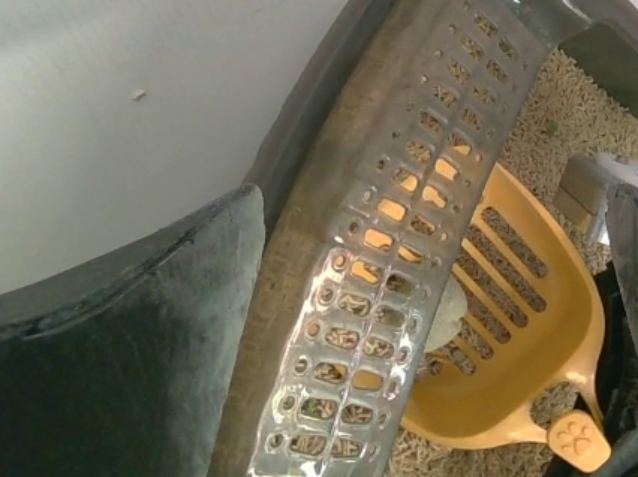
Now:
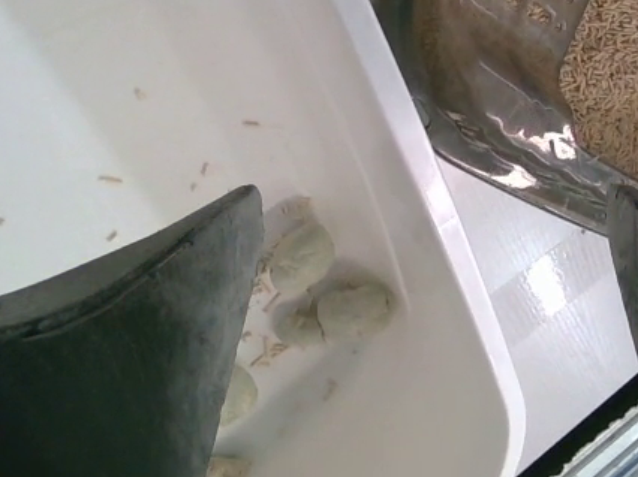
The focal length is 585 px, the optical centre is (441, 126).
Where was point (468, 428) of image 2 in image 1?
out of view
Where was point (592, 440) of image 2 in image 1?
out of view
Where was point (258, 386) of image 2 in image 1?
out of view
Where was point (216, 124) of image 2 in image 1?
out of view
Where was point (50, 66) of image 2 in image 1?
out of view
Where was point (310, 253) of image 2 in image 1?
out of view
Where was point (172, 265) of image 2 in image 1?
on the gripper
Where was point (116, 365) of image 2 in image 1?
on the gripper
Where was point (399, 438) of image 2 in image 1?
out of view
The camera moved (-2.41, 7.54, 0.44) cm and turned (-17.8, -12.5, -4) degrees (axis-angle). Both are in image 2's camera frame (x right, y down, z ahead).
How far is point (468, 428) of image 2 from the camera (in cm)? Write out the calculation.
In image 1: out of view, so can't triangulate
Depth by eye ≈ 26.2 cm
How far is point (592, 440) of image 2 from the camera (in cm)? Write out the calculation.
In image 1: out of view, so can't triangulate
Depth by eye ≈ 43.3 cm
